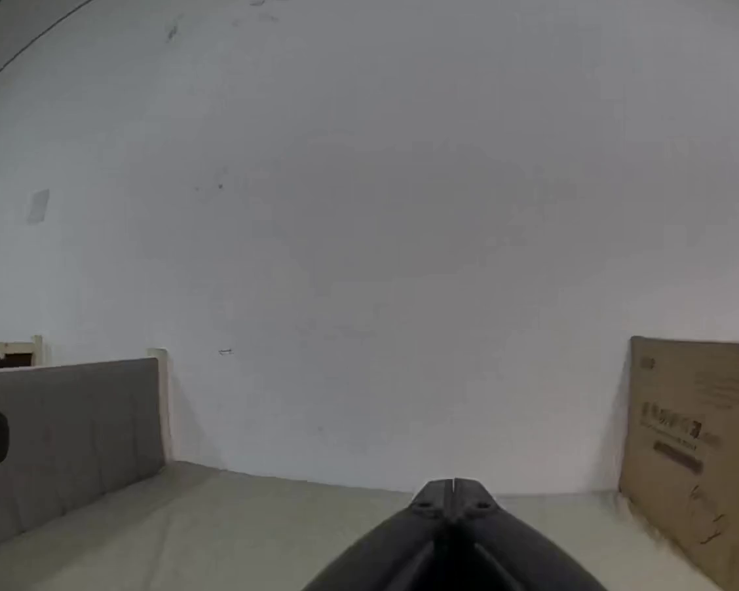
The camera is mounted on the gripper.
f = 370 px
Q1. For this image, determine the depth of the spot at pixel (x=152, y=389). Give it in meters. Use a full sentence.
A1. The spot at pixel (x=152, y=389) has a depth from the camera of 1.097 m.

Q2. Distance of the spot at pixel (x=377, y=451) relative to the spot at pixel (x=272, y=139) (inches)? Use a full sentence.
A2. The real-world distance between the spot at pixel (x=272, y=139) and the spot at pixel (x=377, y=451) is approximately 41.4 in.

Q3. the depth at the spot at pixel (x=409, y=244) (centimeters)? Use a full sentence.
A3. Relative to the camera, the spot at pixel (x=409, y=244) sits at a depth of 106.3 cm.

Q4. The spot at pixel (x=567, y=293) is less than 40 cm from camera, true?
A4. nope

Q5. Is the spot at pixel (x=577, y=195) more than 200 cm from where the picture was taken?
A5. nope

